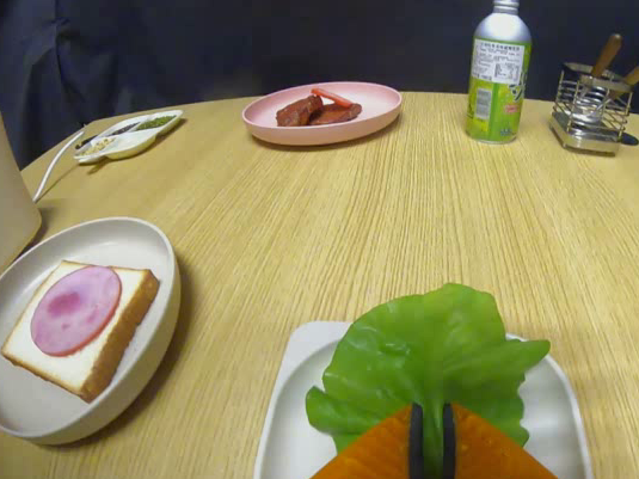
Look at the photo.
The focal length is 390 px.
Query: Which of these two is further from the camera: the white tray at (287, 440), the spot at pixel (391, 14)?
A. the white tray at (287, 440)
B. the spot at pixel (391, 14)
Result: B
Query: Which of these two is further from the camera: the spot at pixel (399, 385), the spot at pixel (317, 271)?
A. the spot at pixel (317, 271)
B. the spot at pixel (399, 385)
Result: A
Query: Which of these two is further from the camera: the spot at pixel (301, 176), the spot at pixel (296, 313)?
A. the spot at pixel (296, 313)
B. the spot at pixel (301, 176)
Result: B
